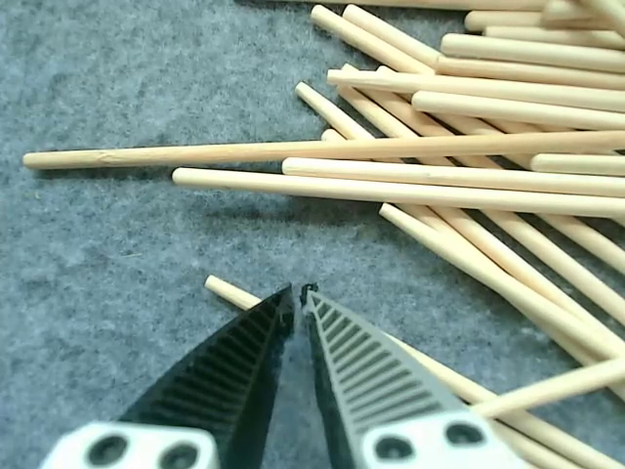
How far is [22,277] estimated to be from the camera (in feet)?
0.472

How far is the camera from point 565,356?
0.127m

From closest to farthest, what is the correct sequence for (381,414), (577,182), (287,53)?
(381,414) < (577,182) < (287,53)

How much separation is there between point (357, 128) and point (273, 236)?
0.042 m

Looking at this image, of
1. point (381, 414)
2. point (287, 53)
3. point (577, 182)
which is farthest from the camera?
point (287, 53)

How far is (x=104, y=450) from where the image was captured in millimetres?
70

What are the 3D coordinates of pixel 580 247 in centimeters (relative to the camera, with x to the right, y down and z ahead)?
(7.9, 0.4, 12.9)

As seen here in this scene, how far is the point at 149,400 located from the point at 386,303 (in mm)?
74

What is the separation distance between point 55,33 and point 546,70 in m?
0.156

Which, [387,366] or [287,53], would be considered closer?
[387,366]

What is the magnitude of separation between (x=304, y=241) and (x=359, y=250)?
1.7cm

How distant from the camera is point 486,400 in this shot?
0.122m

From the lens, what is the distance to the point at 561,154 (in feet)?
0.402

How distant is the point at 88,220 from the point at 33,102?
1.78 inches

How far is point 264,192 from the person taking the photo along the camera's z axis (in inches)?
5.10

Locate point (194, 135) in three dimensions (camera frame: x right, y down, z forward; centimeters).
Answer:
(-3.7, -3.2, 14.2)

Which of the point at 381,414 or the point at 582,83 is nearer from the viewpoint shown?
the point at 381,414

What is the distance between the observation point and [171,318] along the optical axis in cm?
13.9

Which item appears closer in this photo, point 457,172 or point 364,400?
point 364,400

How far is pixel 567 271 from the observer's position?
126 mm

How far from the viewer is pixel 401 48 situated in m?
0.135

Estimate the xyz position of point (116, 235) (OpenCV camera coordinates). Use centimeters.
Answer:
(-6.2, 0.1, 14.2)

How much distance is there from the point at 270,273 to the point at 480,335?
0.065 meters
